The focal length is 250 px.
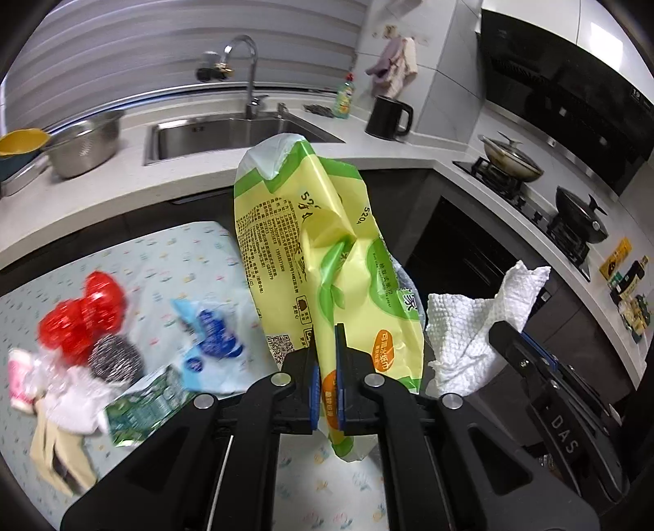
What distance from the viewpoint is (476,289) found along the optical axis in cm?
90.7

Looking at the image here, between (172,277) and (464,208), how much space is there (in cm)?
94.7

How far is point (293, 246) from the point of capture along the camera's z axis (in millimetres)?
112

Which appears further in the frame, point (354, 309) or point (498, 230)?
point (498, 230)

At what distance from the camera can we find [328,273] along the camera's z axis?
109 millimetres

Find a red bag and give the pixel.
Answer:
(77,316)

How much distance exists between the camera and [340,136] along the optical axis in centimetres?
76.3

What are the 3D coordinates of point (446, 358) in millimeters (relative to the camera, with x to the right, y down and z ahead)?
(80, 63, 149)

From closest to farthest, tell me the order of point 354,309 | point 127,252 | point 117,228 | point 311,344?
point 311,344, point 354,309, point 127,252, point 117,228

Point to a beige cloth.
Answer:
(57, 454)

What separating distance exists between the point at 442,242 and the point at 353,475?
37.93 inches

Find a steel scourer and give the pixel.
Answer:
(116, 360)

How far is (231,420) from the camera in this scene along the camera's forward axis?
6.5 centimetres

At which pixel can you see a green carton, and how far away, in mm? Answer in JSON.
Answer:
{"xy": [143, 408], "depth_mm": 174}

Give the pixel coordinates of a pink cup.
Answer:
(18, 380)

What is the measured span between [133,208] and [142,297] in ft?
0.683

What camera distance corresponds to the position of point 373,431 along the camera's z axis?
67mm

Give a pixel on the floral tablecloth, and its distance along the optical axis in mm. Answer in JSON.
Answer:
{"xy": [163, 253], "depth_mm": 352}

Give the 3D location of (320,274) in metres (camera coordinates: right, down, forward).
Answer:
(-0.003, 0.004, 0.107)

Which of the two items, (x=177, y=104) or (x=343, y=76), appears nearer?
(x=177, y=104)

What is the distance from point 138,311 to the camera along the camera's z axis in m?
0.272

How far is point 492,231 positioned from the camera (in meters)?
0.775

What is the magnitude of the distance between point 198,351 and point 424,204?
3.296ft
